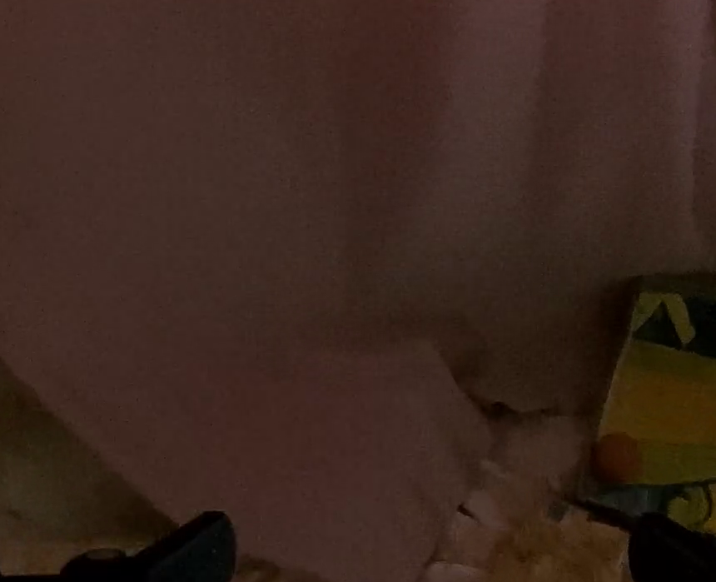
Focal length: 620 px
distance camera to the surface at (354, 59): 13.9 in.
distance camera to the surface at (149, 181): 13.6 in.
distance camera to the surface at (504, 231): 17.7 in.
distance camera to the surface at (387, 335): 16.5 in.
